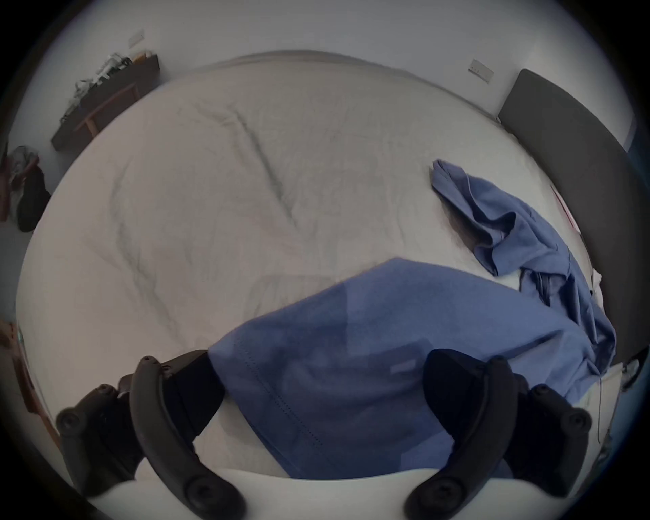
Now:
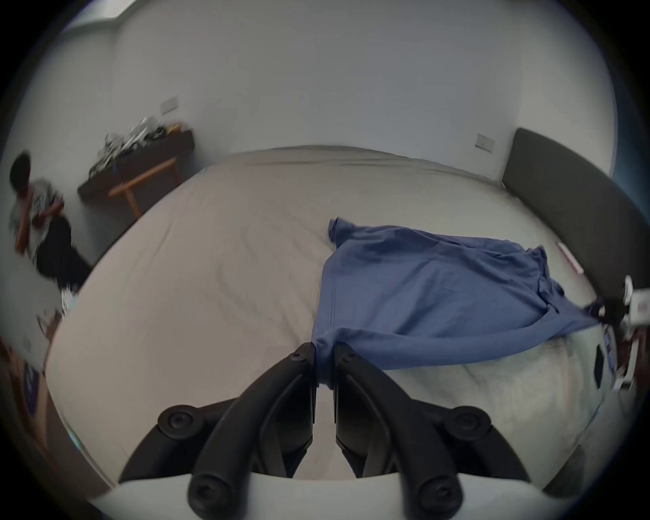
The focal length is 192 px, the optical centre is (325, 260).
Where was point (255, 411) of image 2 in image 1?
on the gripper
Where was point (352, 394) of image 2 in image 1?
on the gripper
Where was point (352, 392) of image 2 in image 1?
on the gripper
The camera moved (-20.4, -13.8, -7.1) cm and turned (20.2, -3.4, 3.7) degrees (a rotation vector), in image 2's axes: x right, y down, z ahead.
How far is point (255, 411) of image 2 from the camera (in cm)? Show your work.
In image 1: it moves with the camera, so can't triangulate
Depth by eye ≈ 4.8 cm
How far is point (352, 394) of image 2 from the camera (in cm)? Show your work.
In image 1: it moves with the camera, so can't triangulate
Depth by eye ≈ 6.8 cm
